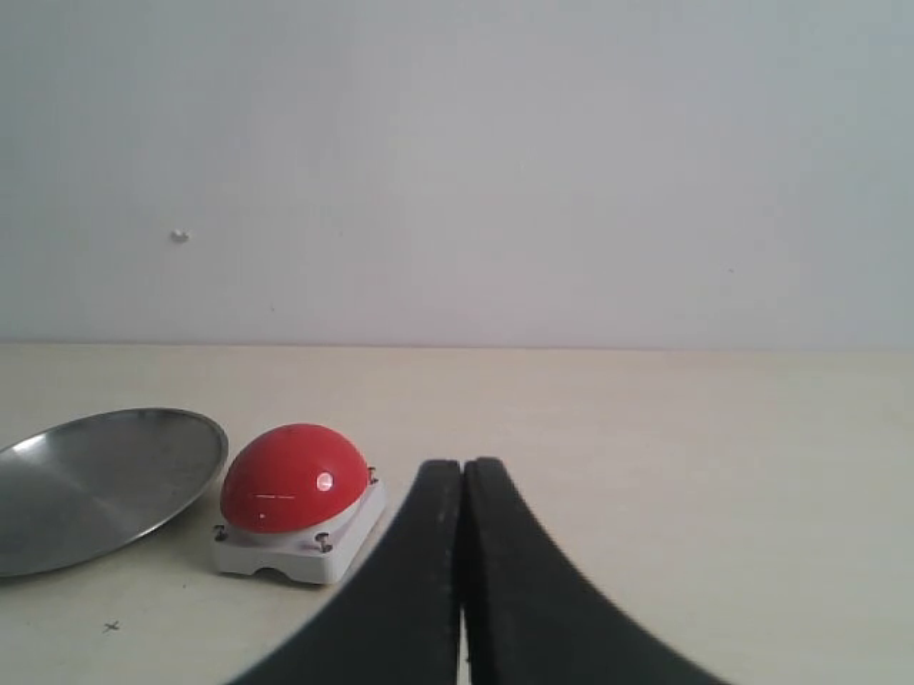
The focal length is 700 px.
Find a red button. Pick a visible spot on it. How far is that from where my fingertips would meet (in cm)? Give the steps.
Where the fingertips would meet: at (463, 512), depth ≈ 12.0 cm
Red button: at (294, 483), depth ≈ 42.0 cm
Ahead = object depth − fingertip depth = 42.0 − 12.0 = 30.0 cm
Right of the fingertips ≈ -9.6 cm
Down from the fingertips ≈ 6.6 cm
Straight-line distance = √(ahead² + right² + down²) = √(30.0² + (-9.6)² + 6.6²) = 32.2 cm
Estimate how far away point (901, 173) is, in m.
0.595
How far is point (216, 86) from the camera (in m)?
0.667
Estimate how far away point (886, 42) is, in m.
0.559
